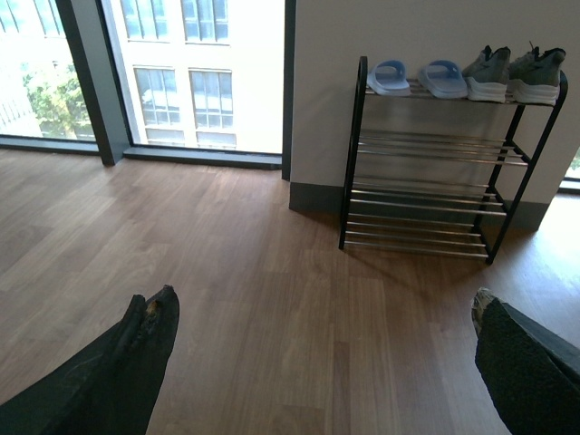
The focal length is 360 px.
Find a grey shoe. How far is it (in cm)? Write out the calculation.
Pixel: (486, 76)
Edge pixels: (462, 71), (508, 74)
Size in pixels = √((508 − 462)² + (74 − 71)²) = 46 px
Real size ≈ 10.7 cm
Depth = focal length × real size / size in pixels = 360 × 10.7 / 46 = 83.7 cm
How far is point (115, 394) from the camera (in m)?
0.069
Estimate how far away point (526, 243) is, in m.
1.118
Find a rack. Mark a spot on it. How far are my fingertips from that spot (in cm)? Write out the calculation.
Where the fingertips would meet: pixel (321, 298), depth ≈ 10.2 cm
Rack: pixel (451, 235), depth ≈ 115.9 cm
Forward = object depth − fingertip depth = 115.9 − 10.2 = 105.7 cm
Right of the fingertips ≈ 51.2 cm
Down from the fingertips ≈ 1.9 cm
Straight-line distance = √(forward² + right² + down²) = √(105.7² + 51.2² + 1.9²) = 117.5 cm
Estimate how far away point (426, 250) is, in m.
1.076
